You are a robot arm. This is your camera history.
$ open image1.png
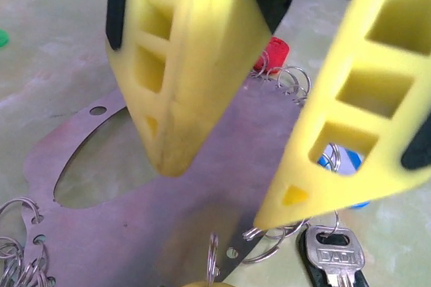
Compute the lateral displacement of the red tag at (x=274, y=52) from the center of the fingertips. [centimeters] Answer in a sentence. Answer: That's 4.2 centimetres to the right.
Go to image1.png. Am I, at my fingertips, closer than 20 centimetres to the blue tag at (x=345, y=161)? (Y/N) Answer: Y
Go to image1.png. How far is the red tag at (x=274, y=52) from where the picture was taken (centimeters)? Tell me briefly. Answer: Depth: 20.5 centimetres.
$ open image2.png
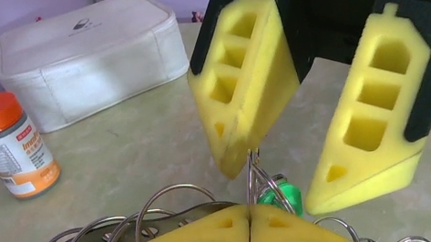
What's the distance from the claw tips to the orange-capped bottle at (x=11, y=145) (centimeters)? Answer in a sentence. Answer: It measures 34.5 centimetres.
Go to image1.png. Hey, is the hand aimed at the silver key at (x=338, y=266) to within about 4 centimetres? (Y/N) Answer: N
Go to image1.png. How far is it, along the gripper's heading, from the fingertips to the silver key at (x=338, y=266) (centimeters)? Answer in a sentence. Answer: The silver key at (x=338, y=266) is 2.7 centimetres ahead.
